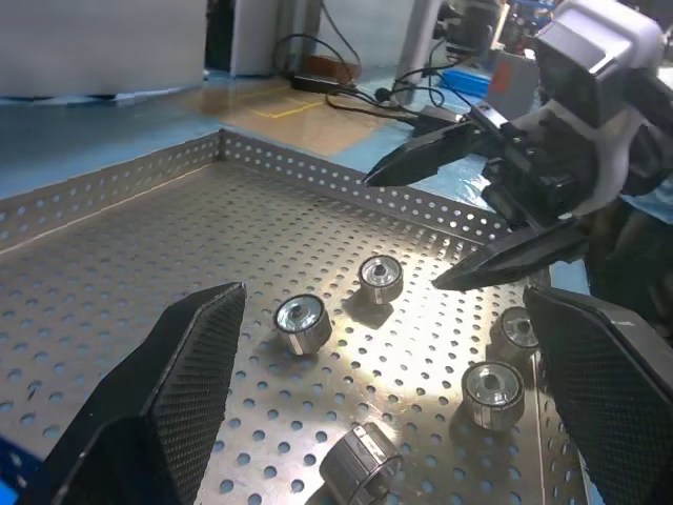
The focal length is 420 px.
Which is nearer in depth, the point at <143, 239> or the point at <556, 122>?
=> The point at <556, 122>.
Check whether the distance from the camera to the point at <311, 320> is below 49 cm.
=> Yes.
i need the depth for the point at <502, 265>
=> 20.9 cm.
